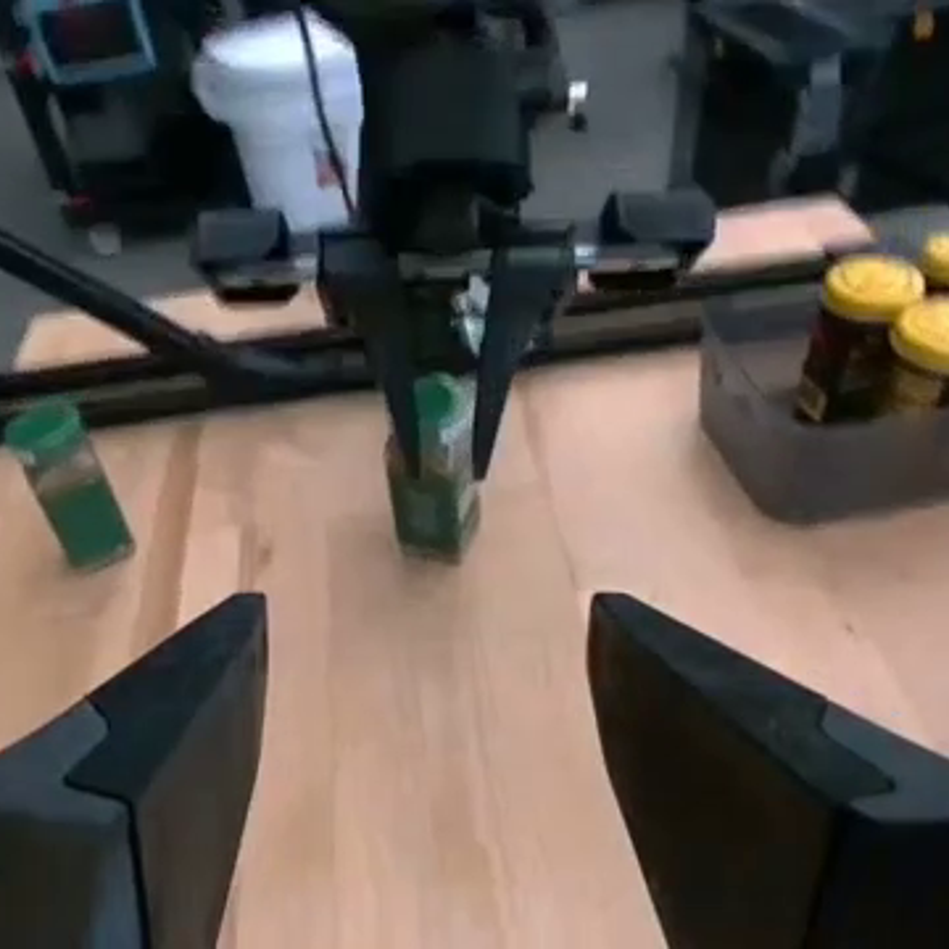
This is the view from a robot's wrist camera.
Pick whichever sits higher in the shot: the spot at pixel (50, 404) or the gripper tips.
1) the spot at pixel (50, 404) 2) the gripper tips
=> 1
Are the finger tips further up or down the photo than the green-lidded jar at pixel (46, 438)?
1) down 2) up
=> 1
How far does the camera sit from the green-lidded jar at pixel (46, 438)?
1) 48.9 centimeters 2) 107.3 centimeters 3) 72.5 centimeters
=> 1
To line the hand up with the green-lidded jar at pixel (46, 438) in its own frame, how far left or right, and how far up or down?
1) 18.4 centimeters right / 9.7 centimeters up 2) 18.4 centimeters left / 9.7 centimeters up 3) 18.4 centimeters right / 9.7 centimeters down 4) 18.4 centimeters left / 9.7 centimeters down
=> 4
